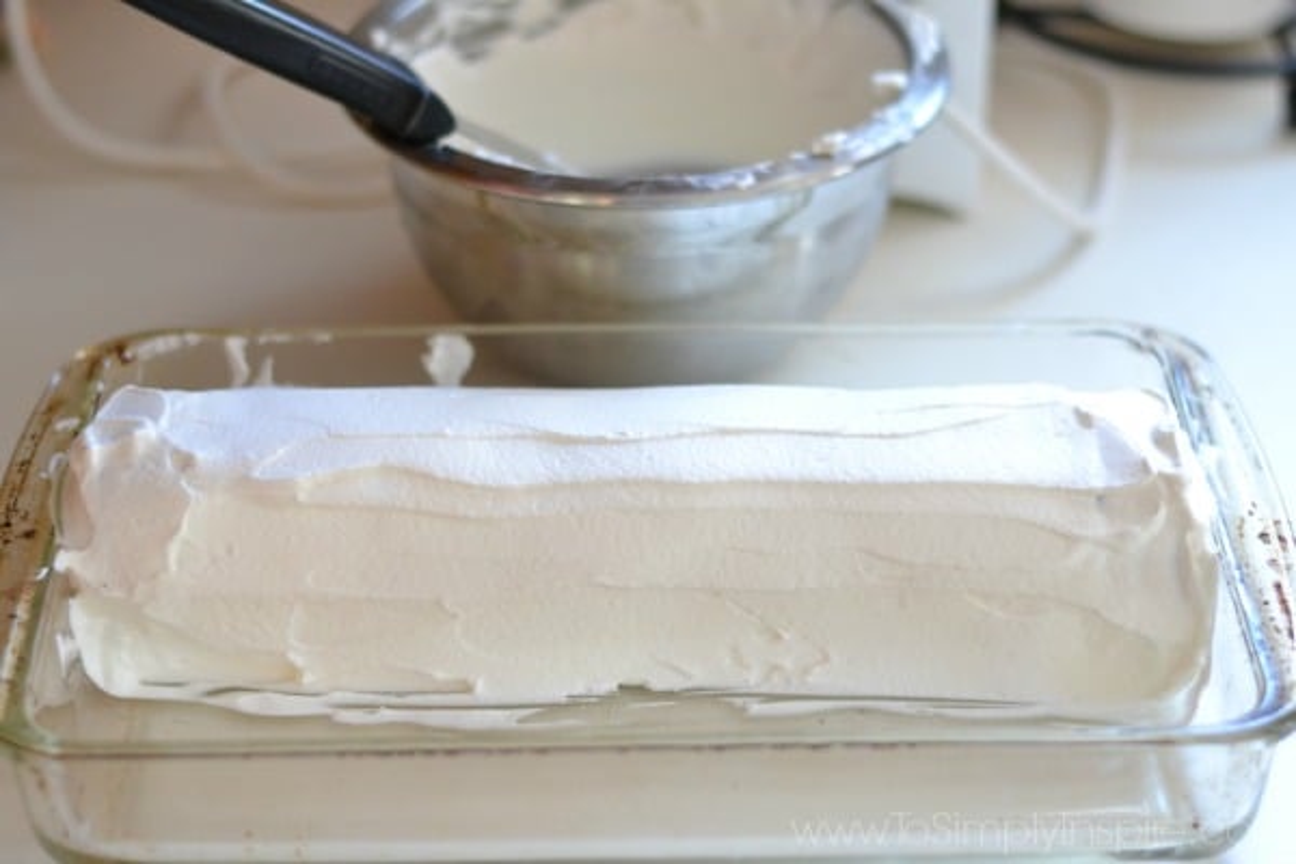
Q: How long would a straight line from the surface at [884, 27] to the whipped cream covered cake log near [646, 543] be, in inches? Say it as you would aloud.
A: nine inches
Q: How long would a straight line from the surface at [983, 633] to the surface at [1251, 668] be, in inches? Say it as you would aloud.
A: three inches
Q: the depth at the whipped cream covered cake log, in inches? Say it as you would aloud.
A: twenty-five inches
Q: Do you think the surface at [884, 27] or the surface at [1251, 668] is closer to the camera?
A: the surface at [1251, 668]
Q: From where this photo was taken, how far away is the surface at [983, 633], in inches? Say it as you would aloud.
A: twenty-five inches
Q: what is distance of the surface at [837, 642] to the camera
Answer in inches. Say it as you would aloud.
A: twenty-five inches
